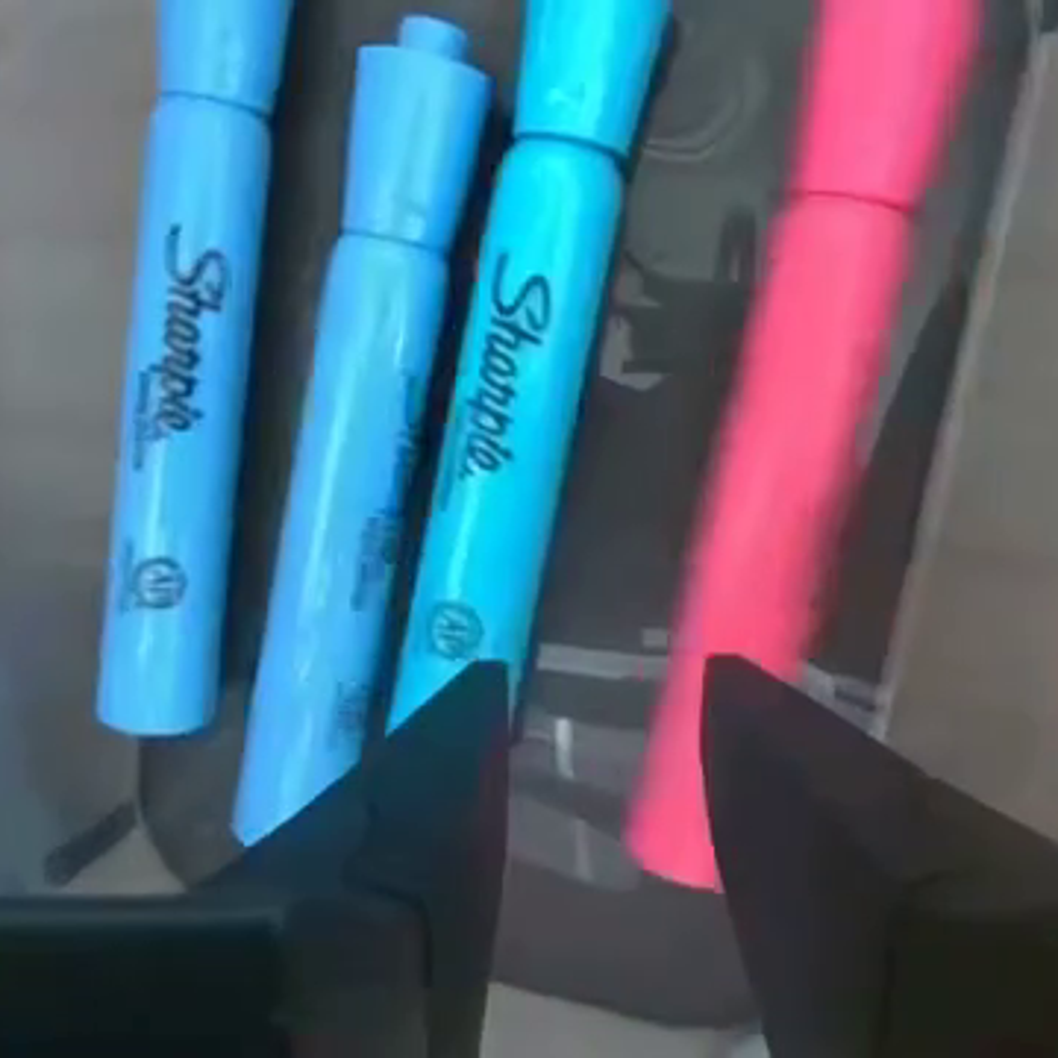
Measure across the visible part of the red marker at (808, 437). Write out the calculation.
Real size ≈ 1.6 cm
Opposite edges: (728, 417), (856, 449)
Apparent size = √((856 - 728)² + (449 - 417)²) = 132 px
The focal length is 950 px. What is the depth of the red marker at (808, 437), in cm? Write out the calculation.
Distance = focal length · real size / apparent size = 950 · 1.6 / 132 = 11.5 cm
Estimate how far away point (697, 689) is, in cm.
11.4
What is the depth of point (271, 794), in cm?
13.9
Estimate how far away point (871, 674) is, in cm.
14.5
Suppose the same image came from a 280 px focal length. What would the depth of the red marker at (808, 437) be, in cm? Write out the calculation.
Distance = focal length · real size / apparent size = 280 · 1.6 / 132 = 3.4 cm
